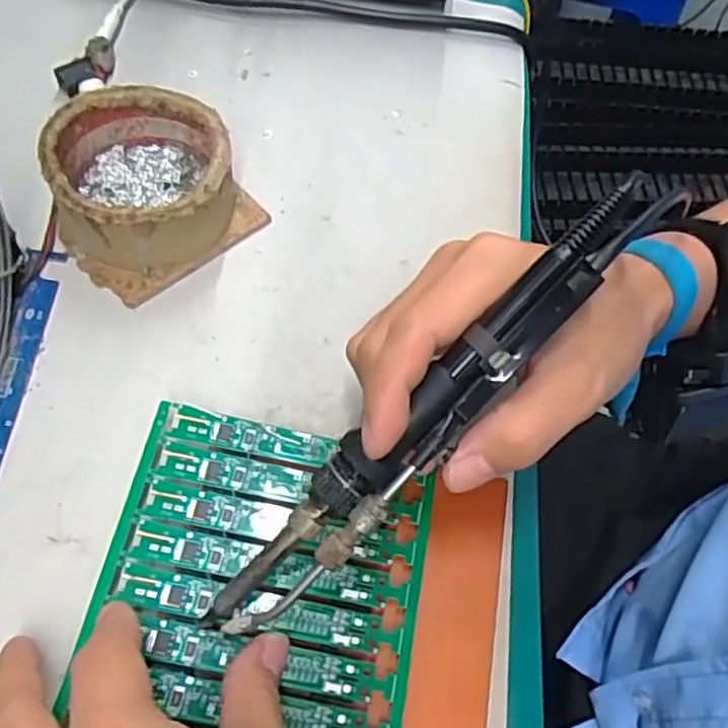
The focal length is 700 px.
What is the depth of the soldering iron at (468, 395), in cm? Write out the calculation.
Opposite edges: (643, 183), (213, 629)
Physical size parallel to the image plane ~ 21.5 cm
Size in pixels = sqrt((643 - 213)**2 + (629 - 183)**2) = 620 px
Depth = focal length * physical size / size in pixels = 700 * 21.5 / 620 = 24.3 cm
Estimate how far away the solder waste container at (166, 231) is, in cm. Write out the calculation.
Opposite edges: (76, 94), (189, 274)
Physical size parallel to the image plane ~ 10.3 cm
Size in pixels = sqrt((189 - 76)**2 + (274 - 94)**2) = 213 px
Depth = focal length * physical size / size in pixels = 700 * 10.3 / 213 = 33.8 cm
